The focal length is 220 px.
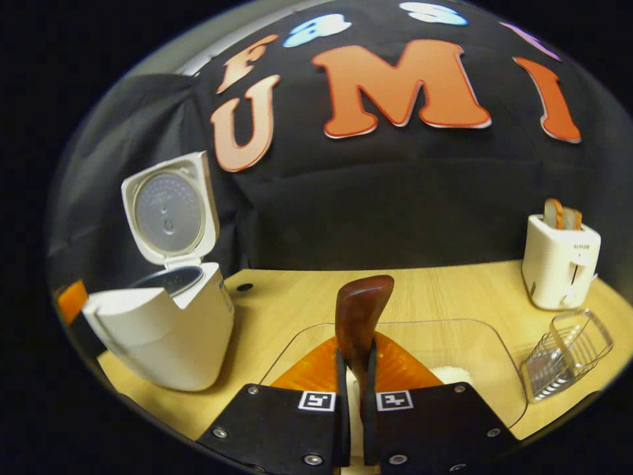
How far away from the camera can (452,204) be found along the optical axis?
1.207 feet

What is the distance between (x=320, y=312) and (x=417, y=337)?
20.2 centimetres

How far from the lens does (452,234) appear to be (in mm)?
400

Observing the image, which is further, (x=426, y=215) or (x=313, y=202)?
(x=313, y=202)

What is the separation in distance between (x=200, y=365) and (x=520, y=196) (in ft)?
2.159

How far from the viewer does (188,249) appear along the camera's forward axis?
388 mm

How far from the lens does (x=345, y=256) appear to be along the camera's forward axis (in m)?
0.542

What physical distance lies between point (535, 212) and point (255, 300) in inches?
28.09

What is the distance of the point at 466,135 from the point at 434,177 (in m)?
0.124

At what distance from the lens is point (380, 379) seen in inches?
2.96

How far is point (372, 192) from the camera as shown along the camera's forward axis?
1.409 feet

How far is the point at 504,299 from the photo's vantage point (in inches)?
10.62

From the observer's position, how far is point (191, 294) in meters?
0.227

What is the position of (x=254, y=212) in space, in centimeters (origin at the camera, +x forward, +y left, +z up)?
(58.6, 18.1, 8.0)

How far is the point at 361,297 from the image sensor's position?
0.089 m

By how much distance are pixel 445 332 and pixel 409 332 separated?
0.060 m

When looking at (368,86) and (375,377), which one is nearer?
(375,377)

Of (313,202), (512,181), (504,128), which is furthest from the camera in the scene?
(313,202)

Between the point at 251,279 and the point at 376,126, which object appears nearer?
the point at 376,126

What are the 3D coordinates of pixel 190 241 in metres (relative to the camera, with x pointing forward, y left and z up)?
(0.383, 0.266, -0.008)

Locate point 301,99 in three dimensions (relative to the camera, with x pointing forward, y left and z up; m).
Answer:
(0.391, 0.054, 0.359)

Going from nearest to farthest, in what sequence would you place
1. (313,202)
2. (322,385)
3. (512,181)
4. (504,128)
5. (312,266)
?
(322,385), (504,128), (512,181), (313,202), (312,266)

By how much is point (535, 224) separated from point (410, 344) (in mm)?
347
